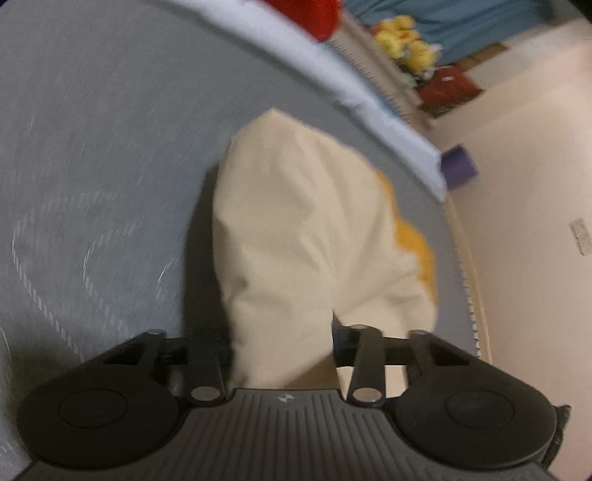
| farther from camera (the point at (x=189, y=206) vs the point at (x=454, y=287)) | the point at (x=454, y=287) |
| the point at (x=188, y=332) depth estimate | 16 centimeters |
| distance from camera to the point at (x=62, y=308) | 10 centimeters |
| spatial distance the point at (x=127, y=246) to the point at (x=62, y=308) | 6 centimeters |
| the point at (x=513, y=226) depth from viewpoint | 100 centimeters |
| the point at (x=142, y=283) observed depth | 15 centimeters |
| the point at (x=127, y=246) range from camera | 15 centimeters |
